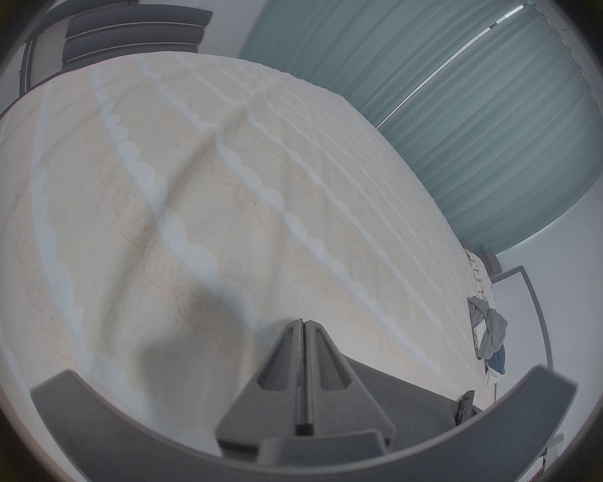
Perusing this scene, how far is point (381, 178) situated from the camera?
0.352 meters

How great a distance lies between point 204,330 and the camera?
0.075 m

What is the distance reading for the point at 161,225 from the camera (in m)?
0.081

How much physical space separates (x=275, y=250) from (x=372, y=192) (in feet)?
0.758

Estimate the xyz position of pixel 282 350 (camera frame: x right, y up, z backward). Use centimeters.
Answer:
(-0.8, -4.8, -6.7)

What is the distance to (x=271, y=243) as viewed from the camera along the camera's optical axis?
121 mm

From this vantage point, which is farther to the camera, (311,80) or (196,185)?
(311,80)

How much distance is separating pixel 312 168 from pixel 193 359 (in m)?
0.210

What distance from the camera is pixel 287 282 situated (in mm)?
115

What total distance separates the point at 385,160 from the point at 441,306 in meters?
0.471

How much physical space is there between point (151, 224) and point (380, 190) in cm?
34.6

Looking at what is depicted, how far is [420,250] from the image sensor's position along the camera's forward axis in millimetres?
304

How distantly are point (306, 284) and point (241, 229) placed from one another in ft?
0.200

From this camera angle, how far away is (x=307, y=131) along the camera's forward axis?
9.76 inches

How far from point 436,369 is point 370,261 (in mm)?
209

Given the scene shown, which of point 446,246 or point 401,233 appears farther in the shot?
point 446,246

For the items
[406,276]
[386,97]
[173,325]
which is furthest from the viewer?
[386,97]

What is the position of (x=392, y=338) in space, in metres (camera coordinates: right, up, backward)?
(0.094, -0.101, -0.149)

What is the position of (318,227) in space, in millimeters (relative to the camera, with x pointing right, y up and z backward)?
(16, 12, -157)

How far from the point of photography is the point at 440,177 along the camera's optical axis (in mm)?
1140

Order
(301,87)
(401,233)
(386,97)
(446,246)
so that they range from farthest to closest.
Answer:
(386,97)
(446,246)
(301,87)
(401,233)

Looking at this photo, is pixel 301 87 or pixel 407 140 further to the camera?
pixel 407 140

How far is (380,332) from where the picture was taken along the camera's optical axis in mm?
143
